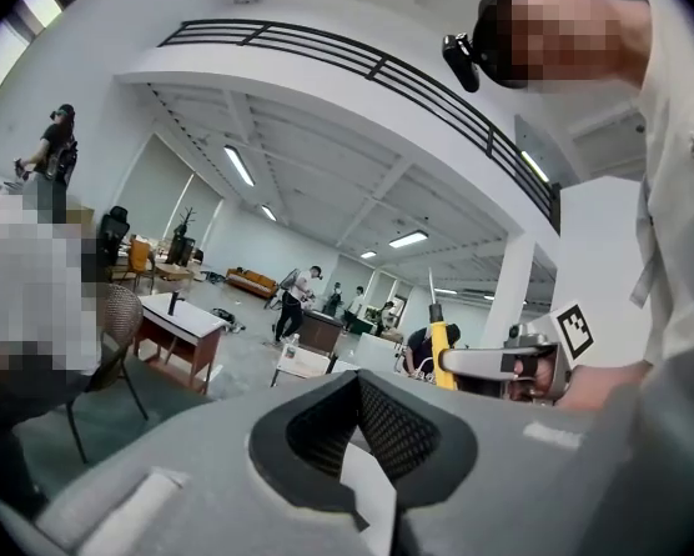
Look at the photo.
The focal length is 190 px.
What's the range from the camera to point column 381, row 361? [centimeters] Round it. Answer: 382
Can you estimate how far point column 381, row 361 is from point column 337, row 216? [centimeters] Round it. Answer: 336
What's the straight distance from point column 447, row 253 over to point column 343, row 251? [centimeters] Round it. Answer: 250
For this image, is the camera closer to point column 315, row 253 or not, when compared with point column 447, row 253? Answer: No.
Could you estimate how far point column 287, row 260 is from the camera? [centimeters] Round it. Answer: 478
